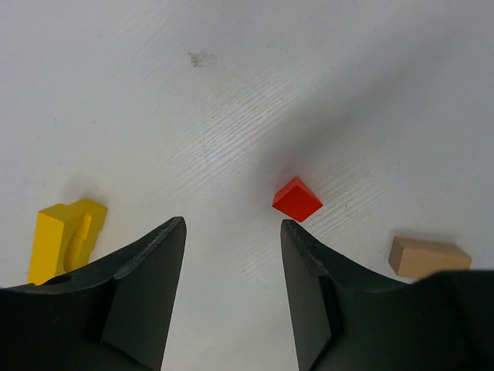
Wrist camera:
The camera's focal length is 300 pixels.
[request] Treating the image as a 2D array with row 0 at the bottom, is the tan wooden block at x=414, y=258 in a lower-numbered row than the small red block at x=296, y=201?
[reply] yes
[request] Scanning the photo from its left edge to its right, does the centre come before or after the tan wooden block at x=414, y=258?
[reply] before
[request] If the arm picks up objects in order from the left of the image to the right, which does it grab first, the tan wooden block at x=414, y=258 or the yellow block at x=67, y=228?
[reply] the yellow block
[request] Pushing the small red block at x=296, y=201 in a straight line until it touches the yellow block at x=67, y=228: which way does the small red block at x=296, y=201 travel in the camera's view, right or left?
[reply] left
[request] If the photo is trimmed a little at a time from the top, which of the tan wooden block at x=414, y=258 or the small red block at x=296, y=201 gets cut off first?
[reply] the small red block
